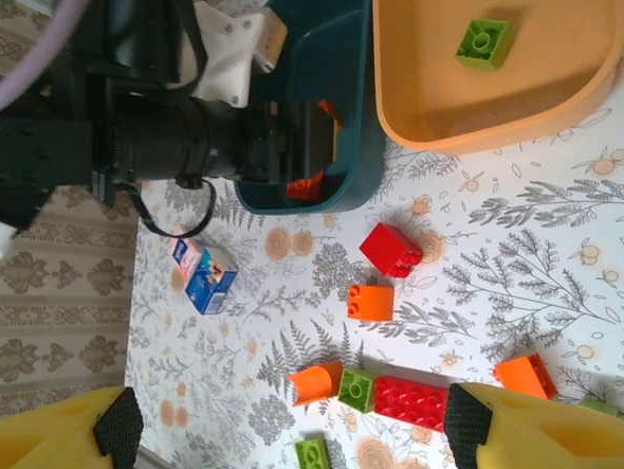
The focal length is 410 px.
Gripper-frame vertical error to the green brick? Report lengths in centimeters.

8.1 up

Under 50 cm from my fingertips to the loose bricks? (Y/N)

Y

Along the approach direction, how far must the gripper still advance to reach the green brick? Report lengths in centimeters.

30.1

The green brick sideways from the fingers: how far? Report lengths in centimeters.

15.9 right

